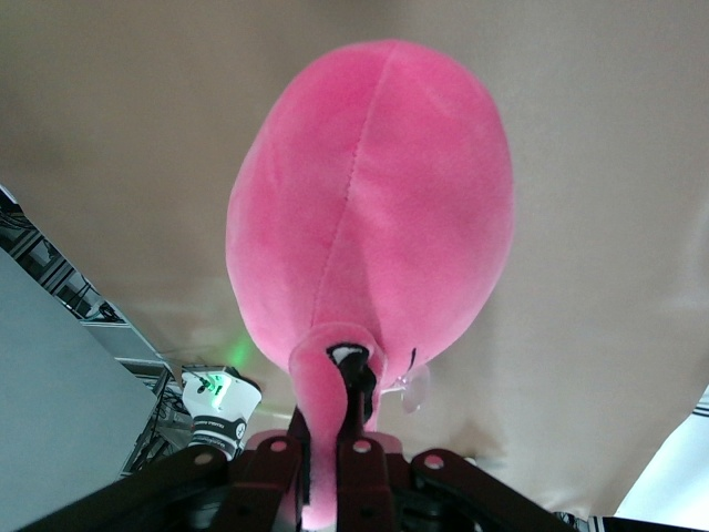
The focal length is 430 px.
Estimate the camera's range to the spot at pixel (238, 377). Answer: 111.4 cm
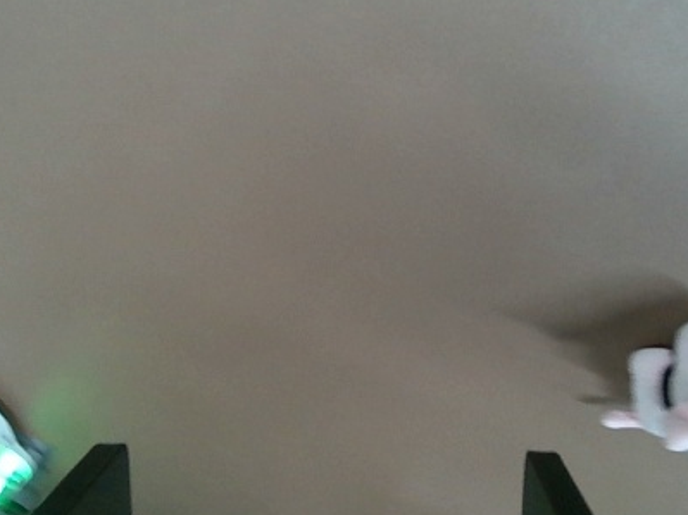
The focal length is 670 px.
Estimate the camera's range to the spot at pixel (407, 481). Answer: 70.6 cm
